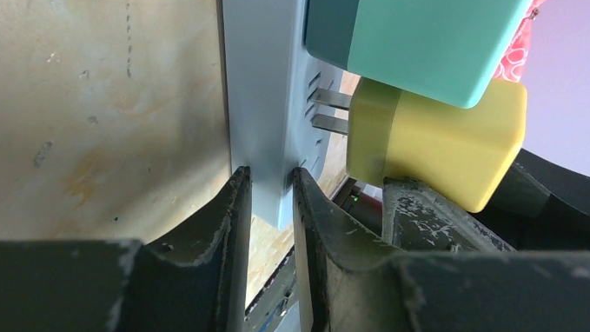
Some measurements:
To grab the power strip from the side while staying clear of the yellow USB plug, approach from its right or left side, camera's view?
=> left
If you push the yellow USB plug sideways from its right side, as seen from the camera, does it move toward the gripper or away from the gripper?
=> toward the gripper
